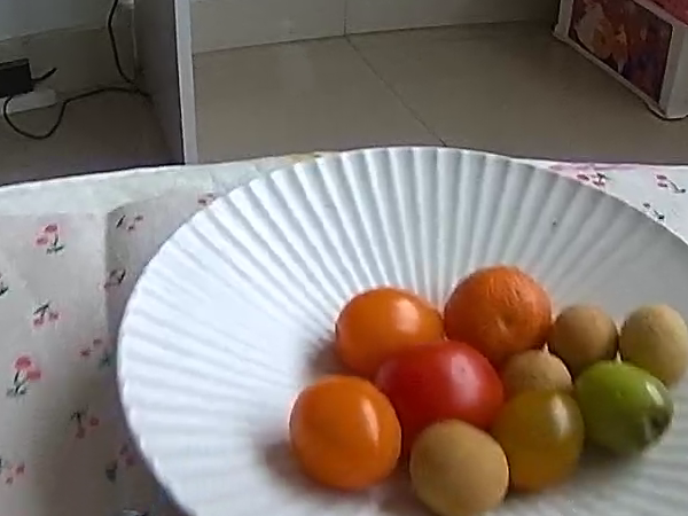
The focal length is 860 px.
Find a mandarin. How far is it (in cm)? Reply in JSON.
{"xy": [498, 311], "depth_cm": 28.1}
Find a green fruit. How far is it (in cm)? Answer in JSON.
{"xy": [624, 406], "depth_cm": 24.5}
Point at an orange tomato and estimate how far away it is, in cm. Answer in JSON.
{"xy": [346, 431], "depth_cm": 23.3}
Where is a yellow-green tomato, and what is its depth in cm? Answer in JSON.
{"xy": [538, 437], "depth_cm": 24.5}
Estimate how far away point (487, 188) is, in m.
0.34
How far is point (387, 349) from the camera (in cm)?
27.4
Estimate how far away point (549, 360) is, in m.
0.27
